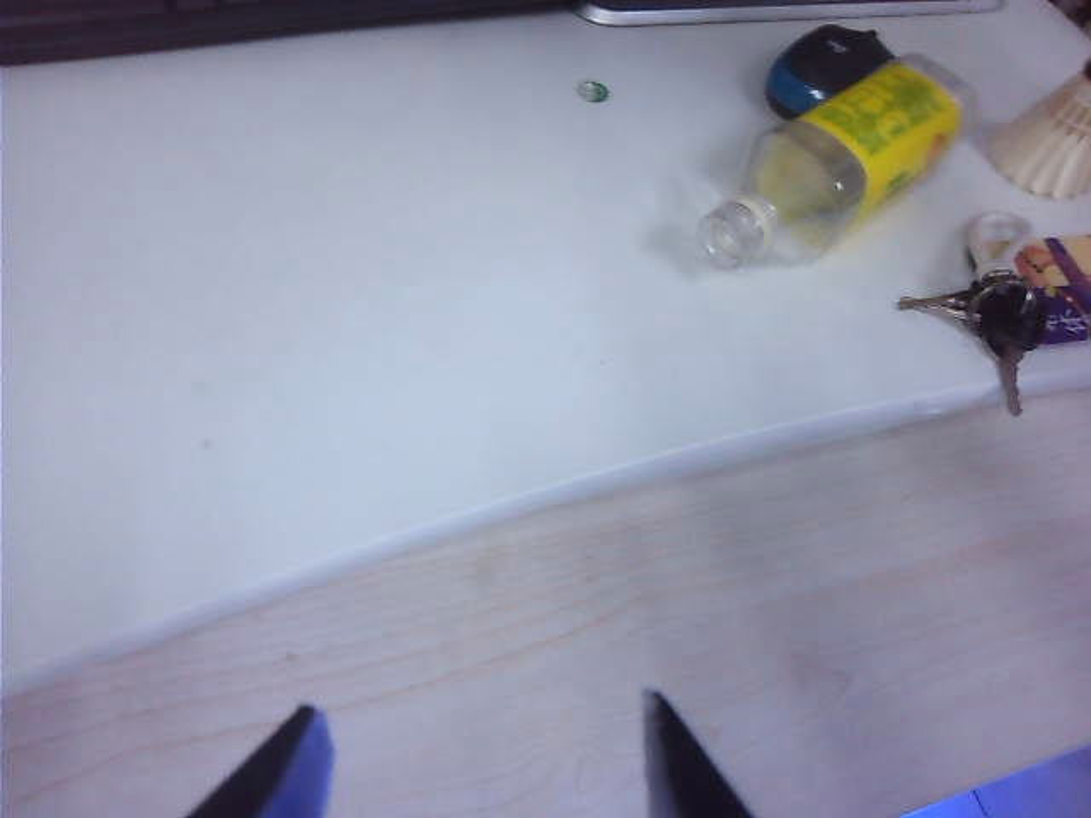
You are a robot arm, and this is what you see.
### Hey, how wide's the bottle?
58 mm

